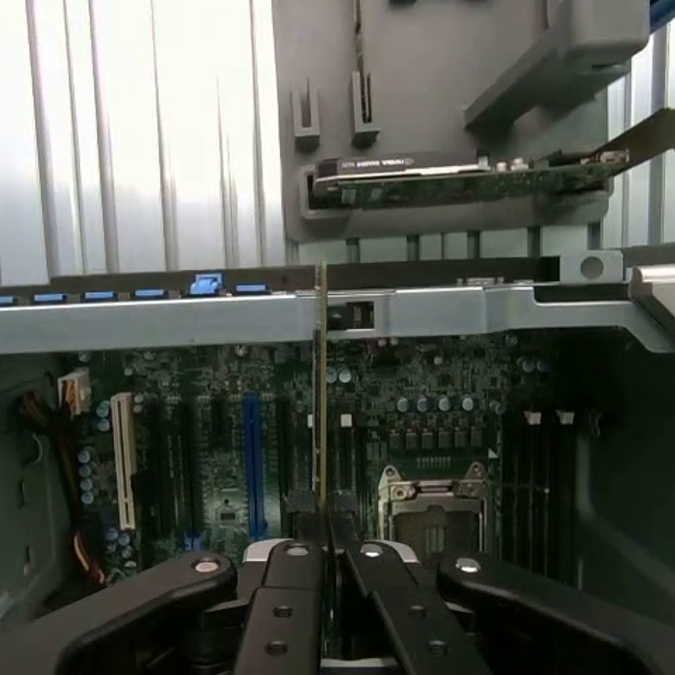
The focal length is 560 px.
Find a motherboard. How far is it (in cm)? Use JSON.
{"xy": [217, 429], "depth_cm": 35.8}
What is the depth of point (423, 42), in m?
0.337
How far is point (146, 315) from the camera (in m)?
0.200
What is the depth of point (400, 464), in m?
0.360
